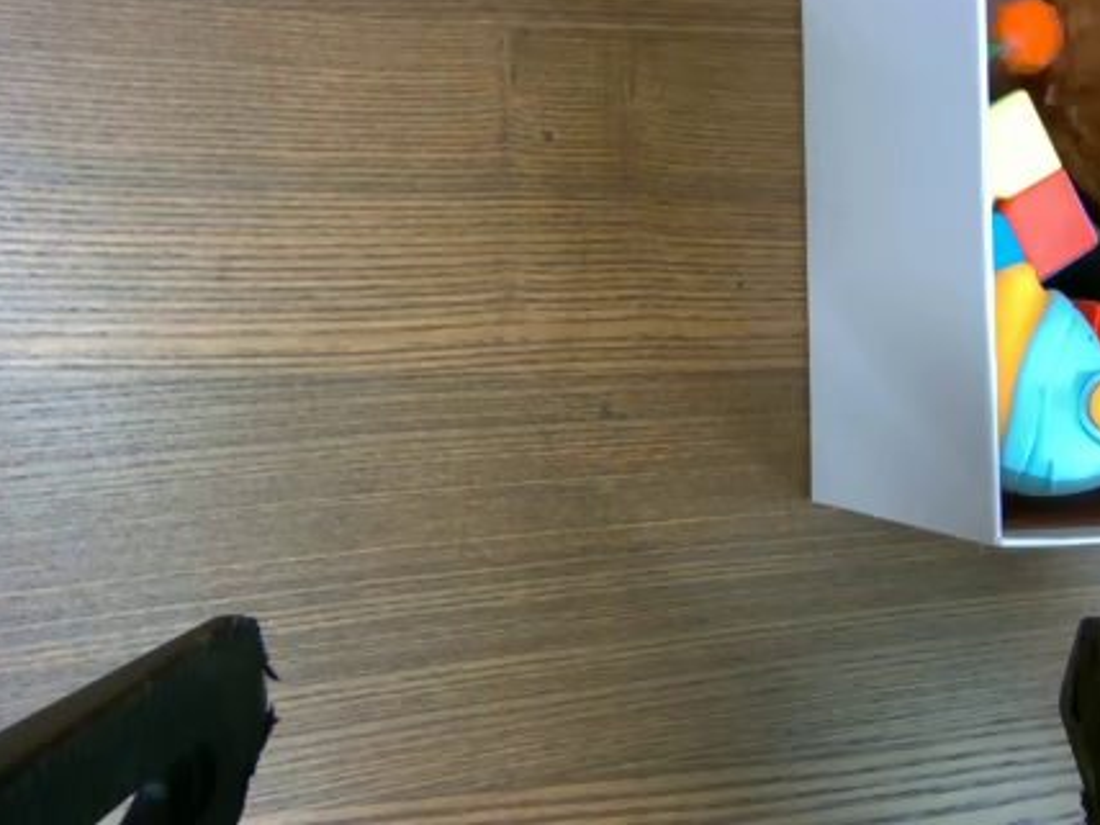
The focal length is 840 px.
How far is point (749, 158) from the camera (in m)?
0.26
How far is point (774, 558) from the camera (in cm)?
25.8
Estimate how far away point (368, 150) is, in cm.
23.3
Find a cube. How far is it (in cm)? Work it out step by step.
Position in the image: (1047, 219)
Edges: (1031, 187), (1071, 262)
Apparent size = √((1071 - 1031)² + (262 - 187)²) = 85 px
Physical size ≈ 2.4 cm
Depth = focal length · physical size / apparent size = 840 · 2.4 / 85 = 23.7 cm
